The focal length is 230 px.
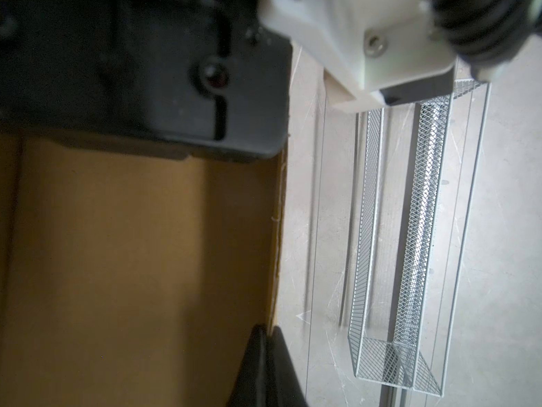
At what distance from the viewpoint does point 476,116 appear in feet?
1.35

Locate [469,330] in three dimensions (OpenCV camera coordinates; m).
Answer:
(0.392, 0.235, 0.463)

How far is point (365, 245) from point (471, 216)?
0.649ft

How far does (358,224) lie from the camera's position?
463 mm

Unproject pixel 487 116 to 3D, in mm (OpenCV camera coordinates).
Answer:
(376, -142, 410)

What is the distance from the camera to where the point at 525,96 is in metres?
0.40

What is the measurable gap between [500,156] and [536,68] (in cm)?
13.8

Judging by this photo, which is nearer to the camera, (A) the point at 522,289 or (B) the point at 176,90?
(B) the point at 176,90

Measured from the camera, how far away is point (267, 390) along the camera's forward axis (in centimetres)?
6.8

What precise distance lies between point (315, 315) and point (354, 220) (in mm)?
206

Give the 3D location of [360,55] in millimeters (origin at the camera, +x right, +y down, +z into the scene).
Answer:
(28, -44, 74)

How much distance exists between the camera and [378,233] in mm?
462

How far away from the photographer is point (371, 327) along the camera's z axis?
486mm

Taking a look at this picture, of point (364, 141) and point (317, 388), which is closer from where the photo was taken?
point (364, 141)

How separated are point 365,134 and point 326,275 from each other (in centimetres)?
27.2

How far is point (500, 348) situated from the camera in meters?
0.46

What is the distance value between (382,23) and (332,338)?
546 millimetres

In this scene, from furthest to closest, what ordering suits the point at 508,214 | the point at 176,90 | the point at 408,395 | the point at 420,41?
the point at 408,395, the point at 508,214, the point at 420,41, the point at 176,90

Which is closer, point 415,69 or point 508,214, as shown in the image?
point 415,69

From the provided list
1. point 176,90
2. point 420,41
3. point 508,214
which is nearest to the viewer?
point 176,90

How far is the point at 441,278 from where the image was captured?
454 mm

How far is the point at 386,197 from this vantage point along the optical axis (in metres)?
0.45

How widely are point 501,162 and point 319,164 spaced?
318 millimetres
